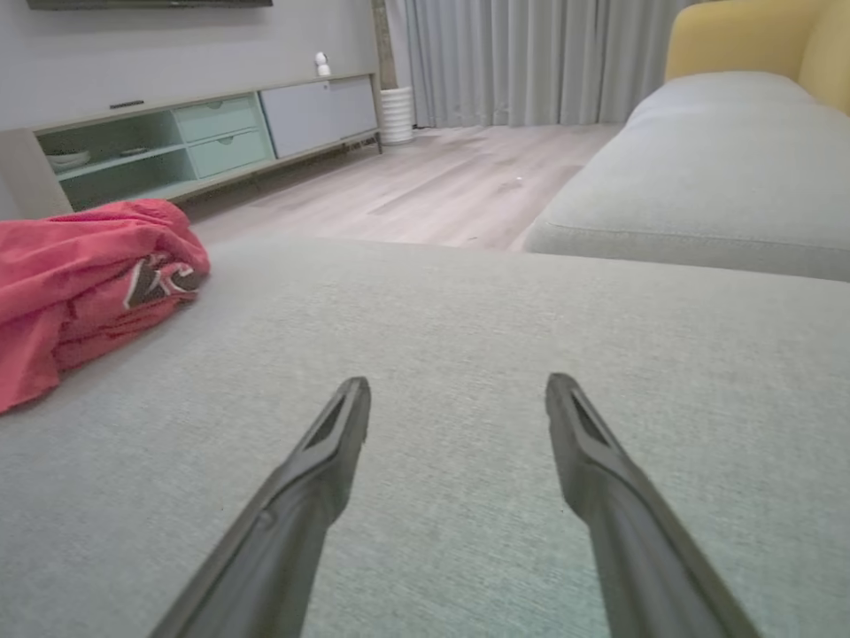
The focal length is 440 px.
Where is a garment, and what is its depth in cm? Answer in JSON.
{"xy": [50, 297], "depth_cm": 27.7}
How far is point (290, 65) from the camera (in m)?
2.71
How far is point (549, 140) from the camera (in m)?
2.92
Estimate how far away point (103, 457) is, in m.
0.23
